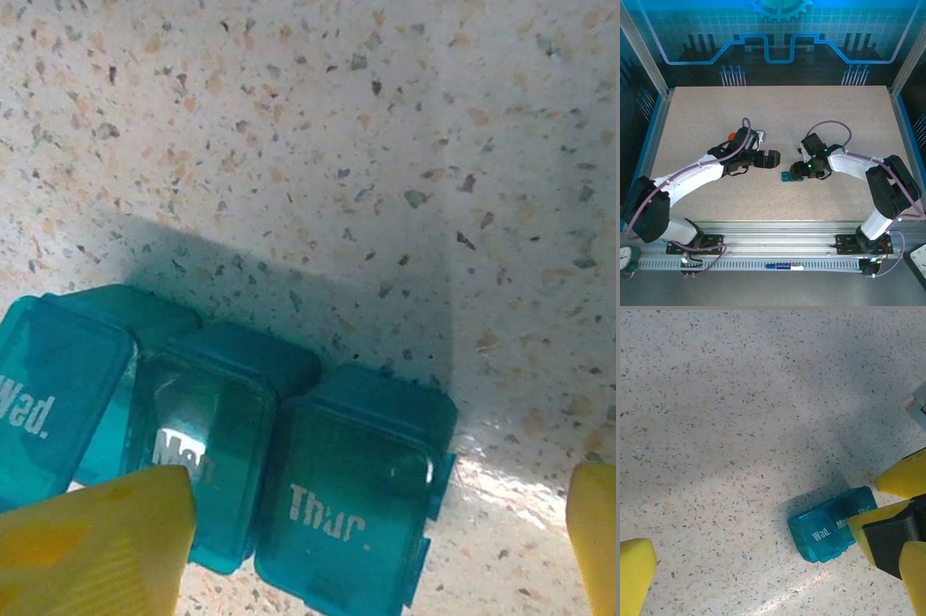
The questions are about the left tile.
the pill box at (205, 411) offset from gripper (L/R) = left 0.030 m
Camera frame vertical offset sign from the gripper axis for the pill box at (205, 411) = up
